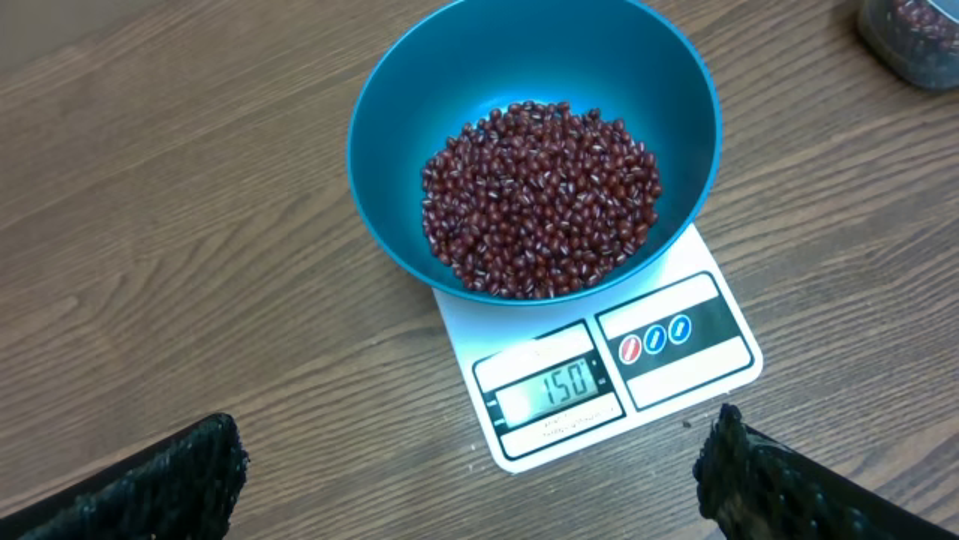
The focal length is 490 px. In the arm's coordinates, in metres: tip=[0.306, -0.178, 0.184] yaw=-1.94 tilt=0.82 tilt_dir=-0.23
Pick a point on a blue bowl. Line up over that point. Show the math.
Blue bowl: pixel (594, 53)
Spot straight below the gripper: (525, 450)
Gap right in the picture ≈ 0.046 m
Gap up in the picture ≈ 0.201 m
Picture right, in the arm's axes = (cos(yaw), sin(yaw)) = (cos(-1.94), sin(-1.94)) = (-0.361, -0.933)
Picture up, in the arm's axes = (-sin(yaw), cos(yaw)) = (0.933, -0.361)
Move = gap right · picture right + gap up · picture up = 0.046 · (-0.361, -0.933) + 0.201 · (0.933, -0.361) = (0.171, -0.115) m
New position = tip + move = (0.306, -0.178) + (0.171, -0.115) = (0.477, -0.293) m
Length of the move = √(0.171² + (-0.115)²) = 0.206 m
Lined up to begin with (within 0.02 m)? 0.206 ≥ 0.02, so no
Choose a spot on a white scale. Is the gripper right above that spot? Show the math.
White scale: pixel (585, 366)
Spot straight below the gripper: (525, 450)
Gap right in the picture ≈ 0.034 m
Gap up in the picture ≈ 0.042 m
Picture right, in the arm's axes = (cos(yaw), sin(yaw)) = (cos(-1.94), sin(-1.94)) = (-0.361, -0.933)
Picture up, in the arm's axes = (-sin(yaw), cos(yaw)) = (0.933, -0.361)
Move = gap right · picture right + gap up · picture up = 0.034 · (-0.361, -0.933) + 0.042 · (0.933, -0.361) = (0.027, -0.047) m
New position = tip + move = (0.306, -0.178) + (0.027, -0.047) = (0.333, -0.225) m
Length of the move = √(0.027² + (-0.047)²) = 0.054 m
Lined up (within 0.02 m)? 0.054 ≥ 0.02, so no
